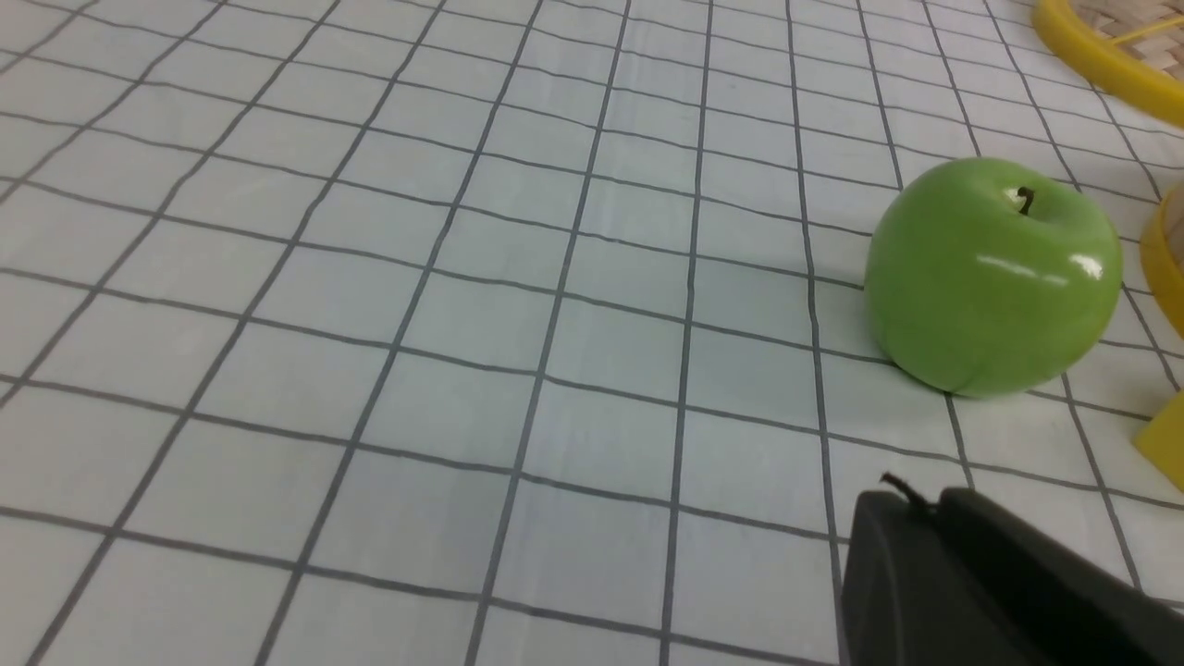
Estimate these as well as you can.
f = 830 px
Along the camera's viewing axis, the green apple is 25.9 cm out.
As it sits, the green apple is 6.8 cm tall.
